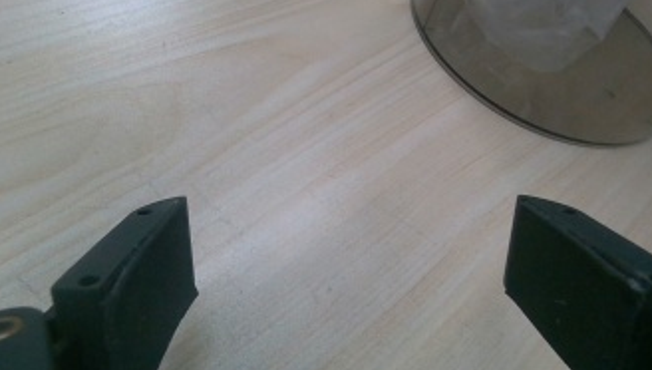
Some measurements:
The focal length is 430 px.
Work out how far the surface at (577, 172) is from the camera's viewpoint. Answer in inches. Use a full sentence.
The surface at (577, 172) lies at roughly 7.2 inches from the camera.
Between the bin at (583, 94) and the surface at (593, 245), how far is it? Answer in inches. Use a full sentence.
Taking depth into account, the surface at (593, 245) and the bin at (583, 94) are 4.6 inches apart.
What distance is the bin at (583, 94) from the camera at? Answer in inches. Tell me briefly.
The bin at (583, 94) sits 6.7 inches from the camera.
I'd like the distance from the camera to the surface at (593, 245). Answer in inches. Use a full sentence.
The surface at (593, 245) appears at a camera distance of 3.0 inches.
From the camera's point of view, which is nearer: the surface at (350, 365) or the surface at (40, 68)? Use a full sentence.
Of the surface at (350, 365) and the surface at (40, 68), the lower depth value goes to the surface at (350, 365).
